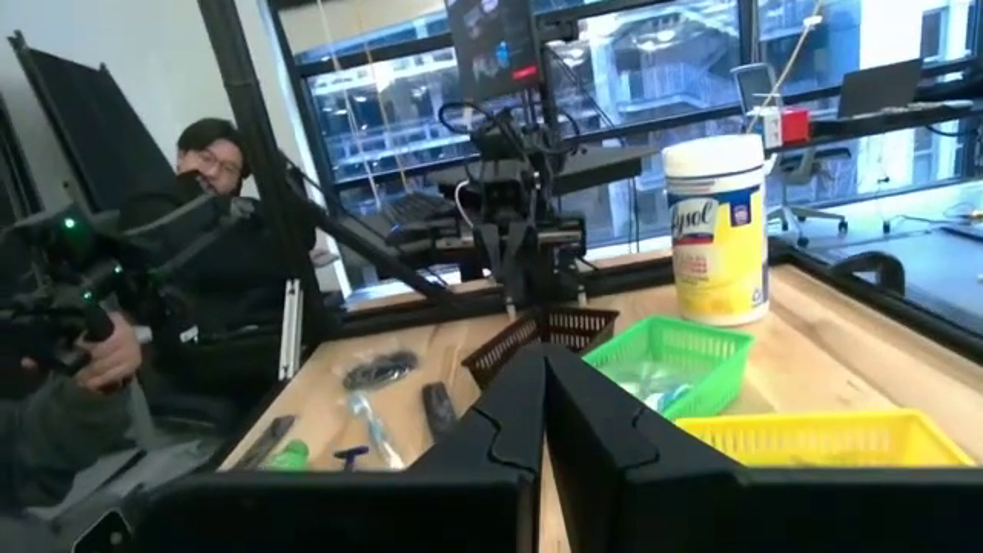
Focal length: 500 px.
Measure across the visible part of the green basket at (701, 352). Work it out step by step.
Actual size ≈ 13.2 cm
Edges: (591, 351), (740, 383)
Size in the image = √((740 - 591)² + (383 - 351)²) = 152 px
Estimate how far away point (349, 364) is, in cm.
69.0
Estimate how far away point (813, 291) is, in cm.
64.1
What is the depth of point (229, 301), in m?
1.503
